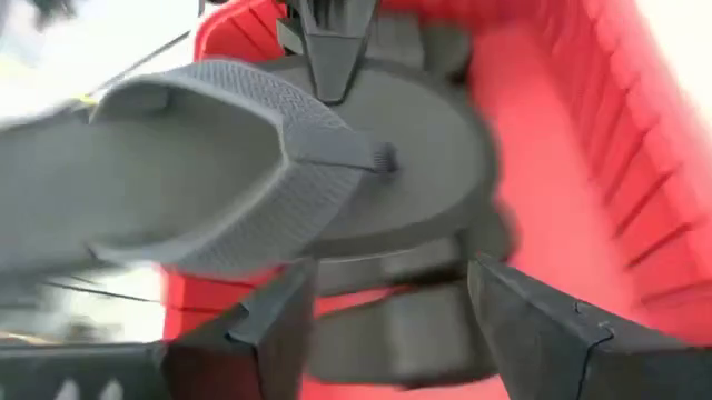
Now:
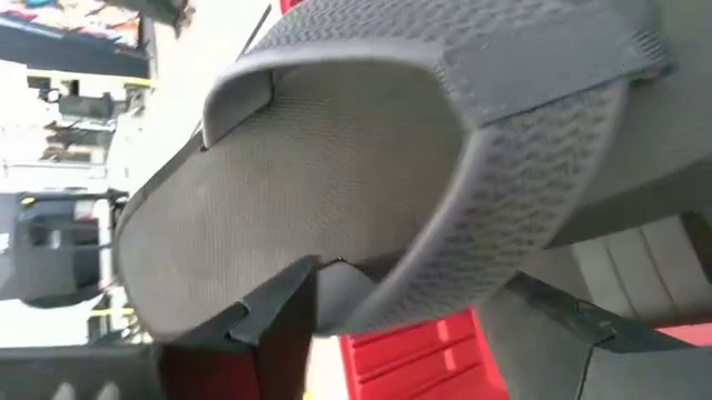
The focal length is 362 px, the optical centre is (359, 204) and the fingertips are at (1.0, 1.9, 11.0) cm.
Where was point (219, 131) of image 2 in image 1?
[109, 115]
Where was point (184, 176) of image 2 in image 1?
[55, 136]
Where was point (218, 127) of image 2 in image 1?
[110, 111]
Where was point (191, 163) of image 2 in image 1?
[68, 129]
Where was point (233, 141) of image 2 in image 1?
[118, 126]
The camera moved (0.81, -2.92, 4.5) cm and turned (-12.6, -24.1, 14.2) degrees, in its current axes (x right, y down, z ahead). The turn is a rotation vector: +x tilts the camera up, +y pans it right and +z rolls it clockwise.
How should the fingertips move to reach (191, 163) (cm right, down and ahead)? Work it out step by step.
Same point in image 1: (68, 129)
Lens distortion: small
Without the rotation = (68, 129) rotated by (12.6, 24.1, -14.2) degrees = (240, 113)
Disparity in y = 113 − 163 = -50 px
Pixels from centre = 113 − 204 = -91 px
Depth = (focal length × move down − pixels from centre × move ahead) / disparity = (362 × (-2.92) − (-91) × 4.5) / (-50) = (-1057.04 − (-409.5)) / (-50) = -647.54 / (-50) = 13.0 cm
Right of the camera = (x − centre x) × depth / focal length = (191 − 359) × 13.0 / 362 = -6.0 cm
Down from the camera = (y − centre y) × depth / focal length = (163 − 204) × 13.0 / 362 = -1.5 cm
Offset = (right, down, depth) − fingertips = (-6.0, -1.5, 13.0) − (1.0, 1.9, 11.0) = (-7.0, -3.4, 2.0) cm
Would closing now pinch that exact spot? no
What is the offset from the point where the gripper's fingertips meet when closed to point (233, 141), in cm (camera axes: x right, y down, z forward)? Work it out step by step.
Same point in image 1: (118, 126)
Lens distortion: small
Without the rotation = (118, 126) rotated by (12.6, 24.1, -14.2) degrees = (272, 97)
Disparity in y = 97 − 141 = -44 px
Pixels from centre = 97 − 204 = -107 px
Depth = (focal length × move down − pixels from centre × move ahead) / disparity = (362 × (-2.92) − (-107) × 4.5) / (-44) = (-1057.04 − (-481.5)) / (-44) = -575.54 / (-44) = 13.1 cm
Right of the camera = (x − centre x) × depth / focal length = (233 − 359) × 13.1 / 362 = -4.6 cm
Down from the camera = (y − centre y) × depth / focal length = (141 − 204) × 13.1 / 362 = -2.3 cm
Offset = (right, down, depth) − fingertips = (-4.6, -2.3, 13.1) − (1.0, 1.9, 11.0) = (-5.6, -4.2, 2.1) cm
Would closing now pinch that exact spot? no
